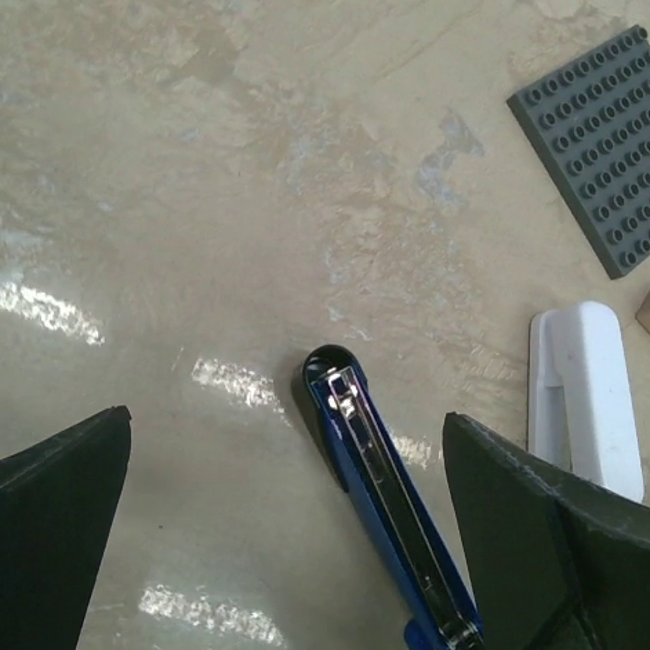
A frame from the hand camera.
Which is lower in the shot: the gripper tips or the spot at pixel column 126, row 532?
The spot at pixel column 126, row 532
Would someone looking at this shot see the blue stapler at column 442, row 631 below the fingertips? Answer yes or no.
Yes
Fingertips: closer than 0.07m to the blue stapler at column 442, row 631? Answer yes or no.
No
